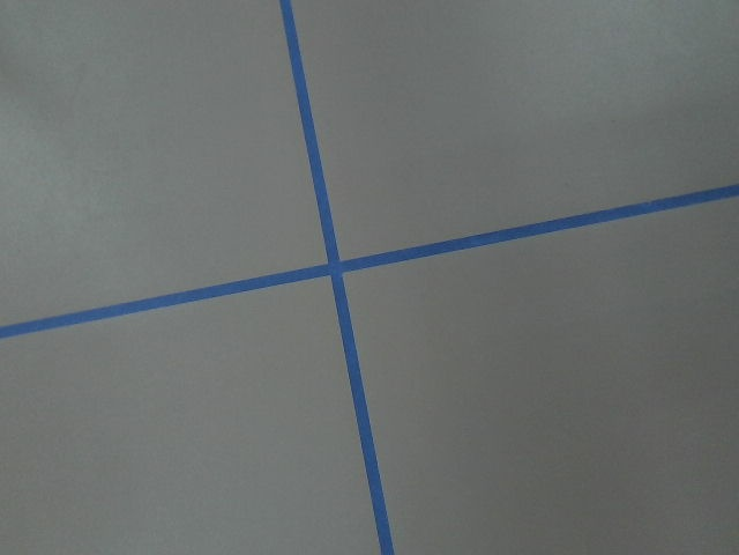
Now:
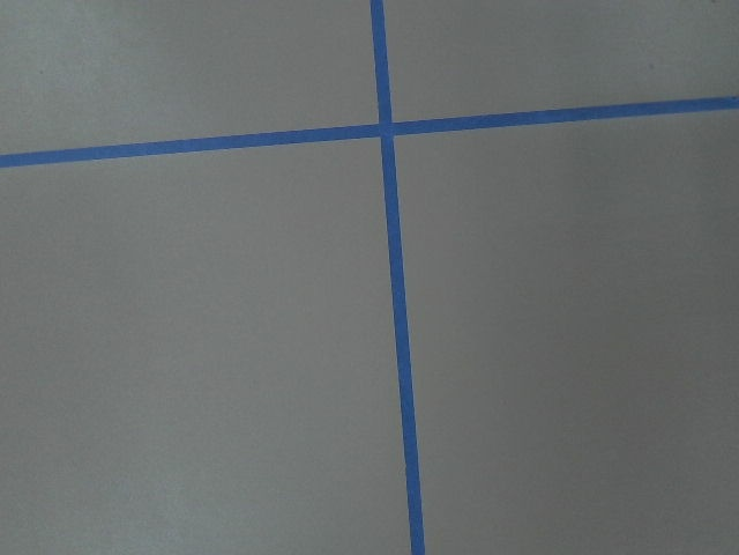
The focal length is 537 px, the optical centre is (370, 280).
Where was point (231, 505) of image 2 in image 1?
out of view
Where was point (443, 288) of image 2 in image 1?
[417, 341]
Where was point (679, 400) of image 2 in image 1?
[649, 438]
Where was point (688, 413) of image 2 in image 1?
[659, 450]
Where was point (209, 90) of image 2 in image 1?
[188, 166]
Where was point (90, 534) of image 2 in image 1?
out of view
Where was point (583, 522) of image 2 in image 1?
out of view
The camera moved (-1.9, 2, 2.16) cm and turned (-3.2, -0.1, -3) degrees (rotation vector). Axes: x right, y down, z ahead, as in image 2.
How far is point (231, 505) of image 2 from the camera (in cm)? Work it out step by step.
Same point in image 1: out of view, so can't triangulate
Depth ≈ 40.2 cm
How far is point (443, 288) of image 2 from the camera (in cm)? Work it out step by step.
Same point in image 1: (417, 341)
Lens distortion: small
Without the rotation = (417, 341) rotated by (3.2, 0.1, 3) degrees = (415, 313)
Disparity in x = 415 - 443 = -28 px
Pixels from centre = 415 - 370 = 45 px
Depth = (focal length * move right - pixels from centre * move ahead) / disparity = (537 * (-1.9) - 45 * 2.16) / (-28) = (-1020.3 - 97.2) / (-28) = -1117.5 / (-28) = 39.9 cm
